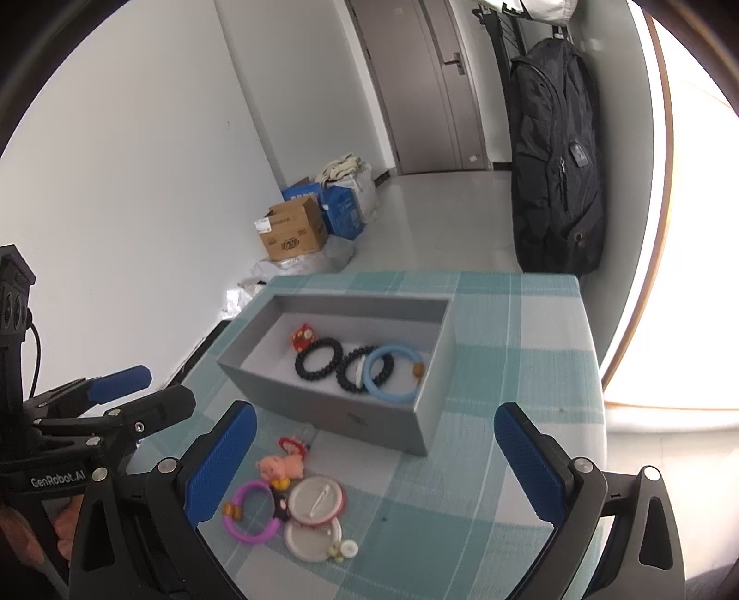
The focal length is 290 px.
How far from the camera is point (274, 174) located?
1.288m

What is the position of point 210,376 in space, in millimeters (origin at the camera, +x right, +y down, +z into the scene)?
(-203, 68, 303)

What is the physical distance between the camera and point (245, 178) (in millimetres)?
1106

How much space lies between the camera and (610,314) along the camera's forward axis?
1.100 feet

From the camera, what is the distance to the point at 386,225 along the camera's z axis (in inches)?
61.79

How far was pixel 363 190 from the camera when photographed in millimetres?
1521

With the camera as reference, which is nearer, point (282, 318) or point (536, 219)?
point (282, 318)

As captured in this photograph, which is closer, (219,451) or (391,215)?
(219,451)

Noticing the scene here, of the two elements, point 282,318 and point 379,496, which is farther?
point 282,318

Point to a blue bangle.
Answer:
(393,373)

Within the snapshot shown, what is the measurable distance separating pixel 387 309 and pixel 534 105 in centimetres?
36.0

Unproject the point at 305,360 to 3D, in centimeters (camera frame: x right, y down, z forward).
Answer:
(-7.3, 4.0, 28.4)

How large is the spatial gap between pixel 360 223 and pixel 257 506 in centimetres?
155.5

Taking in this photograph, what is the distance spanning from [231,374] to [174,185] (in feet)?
3.438

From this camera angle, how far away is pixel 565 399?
0.579 feet

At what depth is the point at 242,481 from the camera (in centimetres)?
19.1

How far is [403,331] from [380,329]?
0.022 m

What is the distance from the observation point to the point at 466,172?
83.26 inches
